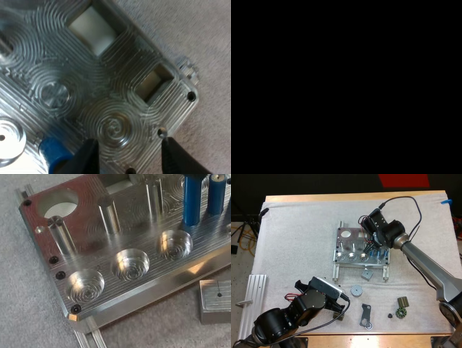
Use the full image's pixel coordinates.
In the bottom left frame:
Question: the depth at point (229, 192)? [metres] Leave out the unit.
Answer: 0.427

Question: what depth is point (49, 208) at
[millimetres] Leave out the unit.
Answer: 475

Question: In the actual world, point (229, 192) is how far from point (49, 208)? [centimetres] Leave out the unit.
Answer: 21.7

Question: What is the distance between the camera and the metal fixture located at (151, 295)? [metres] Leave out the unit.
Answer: 0.392

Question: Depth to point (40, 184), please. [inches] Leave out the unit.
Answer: 22.5

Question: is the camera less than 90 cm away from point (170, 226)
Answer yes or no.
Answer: yes

